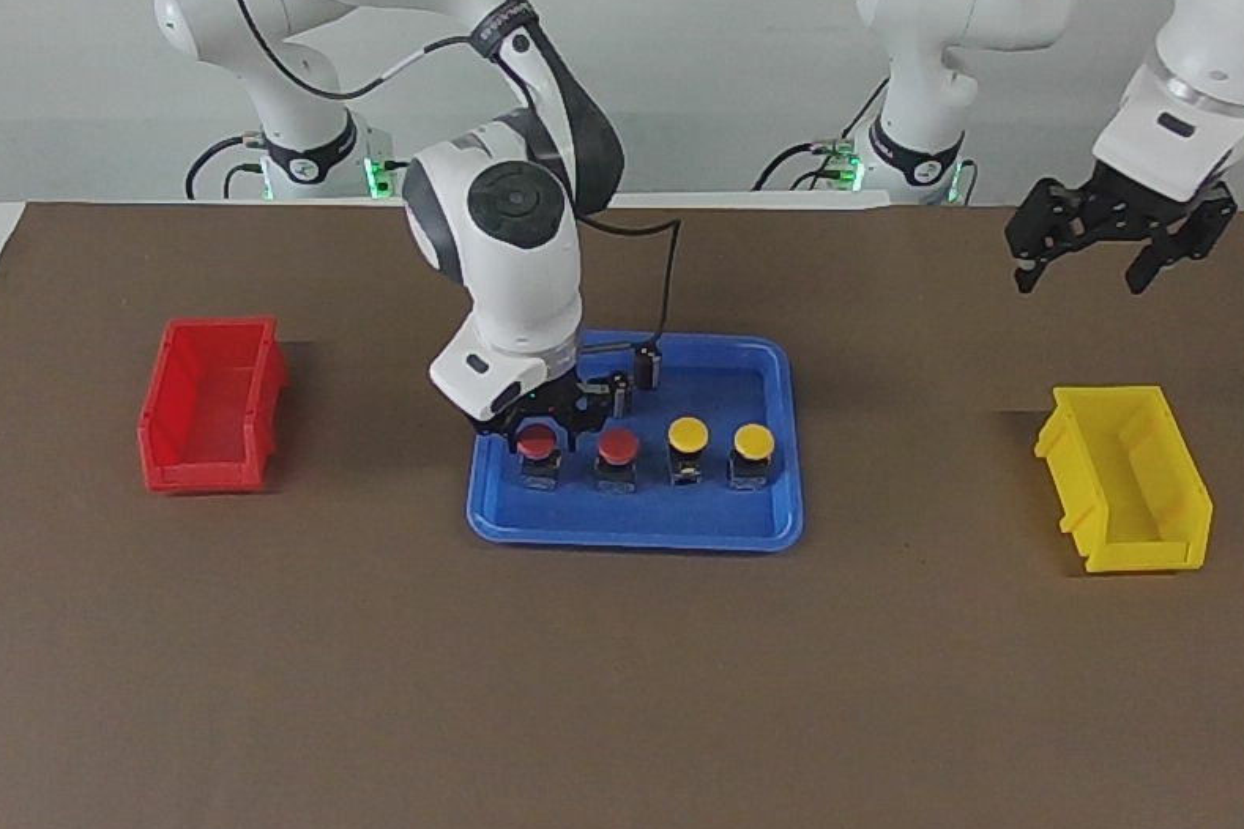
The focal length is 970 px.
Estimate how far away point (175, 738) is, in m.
0.849
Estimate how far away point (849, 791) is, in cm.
83.3
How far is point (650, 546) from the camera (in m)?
0.961
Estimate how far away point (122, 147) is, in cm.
191.3
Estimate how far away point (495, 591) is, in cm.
93.7
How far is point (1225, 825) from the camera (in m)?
0.822
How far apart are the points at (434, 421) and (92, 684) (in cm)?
40.2
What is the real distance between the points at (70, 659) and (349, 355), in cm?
40.9
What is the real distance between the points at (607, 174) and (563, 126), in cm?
5.1
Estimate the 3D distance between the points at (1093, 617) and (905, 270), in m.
0.457
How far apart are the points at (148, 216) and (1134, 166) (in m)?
1.096
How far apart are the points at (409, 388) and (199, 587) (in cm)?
29.5
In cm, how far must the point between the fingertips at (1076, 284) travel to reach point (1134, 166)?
20.0
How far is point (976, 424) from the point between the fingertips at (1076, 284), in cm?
30.3
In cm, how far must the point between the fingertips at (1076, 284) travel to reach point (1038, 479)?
30.7
